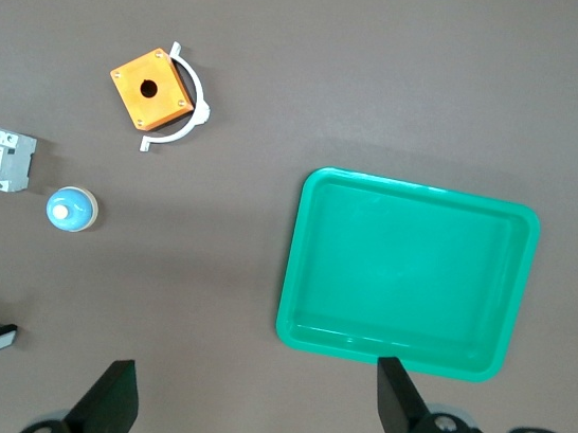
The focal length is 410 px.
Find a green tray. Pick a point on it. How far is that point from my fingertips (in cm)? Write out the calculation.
Where the fingertips would meet: pixel (257, 365), depth ≈ 16.4 cm
Green tray: pixel (410, 272), depth ≈ 59.0 cm
Forward = object depth - fingertip depth = 59.0 - 16.4 = 42.6 cm
Right of the fingertips ≈ 19.2 cm
Down from the fingertips ≈ 2.1 cm
Total distance = √(forward² + right² + down²) = √(42.6² + 19.2² + 2.1²) = 46.8 cm
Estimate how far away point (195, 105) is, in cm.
56.1
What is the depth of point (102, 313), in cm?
61.3
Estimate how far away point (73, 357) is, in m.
0.624
